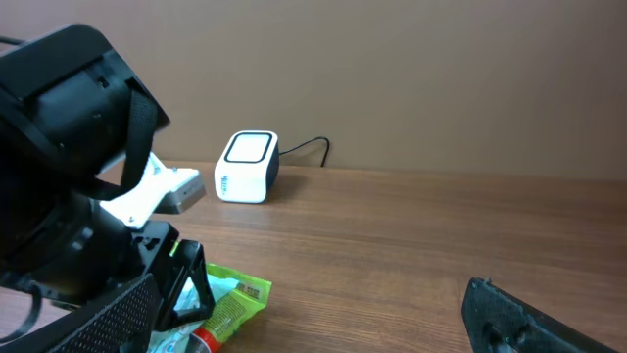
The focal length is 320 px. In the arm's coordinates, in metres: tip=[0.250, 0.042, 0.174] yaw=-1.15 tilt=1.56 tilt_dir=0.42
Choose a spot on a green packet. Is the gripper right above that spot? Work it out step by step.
Green packet: at (238, 305)
Going straight down, the gripper lands: below the picture
Offset right in the picture ~ -0.073 m
Offset up in the picture ~ 0.142 m
Picture right, in the arm's axes = (cos(yaw), sin(yaw)) = (cos(-1.15), sin(-1.15)) = (0.408, -0.913)
Picture up, in the arm's axes = (-sin(yaw), cos(yaw)) = (0.913, 0.408)
Move = offset right * picture right + offset up * picture up = -0.073 * (0.408, -0.913) + 0.142 * (0.913, 0.408) = (0.100, 0.125) m
Goal = tip + move = (0.250, 0.042) + (0.100, 0.125) = (0.350, 0.167) m
Length of the move = sqrt(0.100**2 + 0.125**2) = 0.160 m
Lined up (within 0.02 m)? 0.160 >= 0.02, so no
